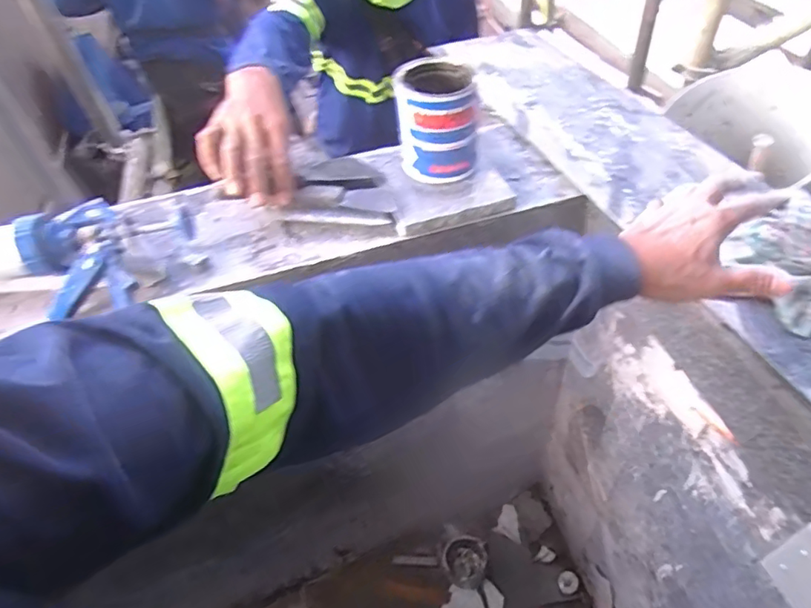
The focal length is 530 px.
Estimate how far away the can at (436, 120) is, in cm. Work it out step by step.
Edges: (431, 57), (445, 183)
Actual span ≈ 16.6 cm
Span in the image = √((445 - 431)² + (183 - 57)²) = 127 px
Depth = focal length · actual span / span in the image = 530 · 16.6 / 127 = 69.3 cm
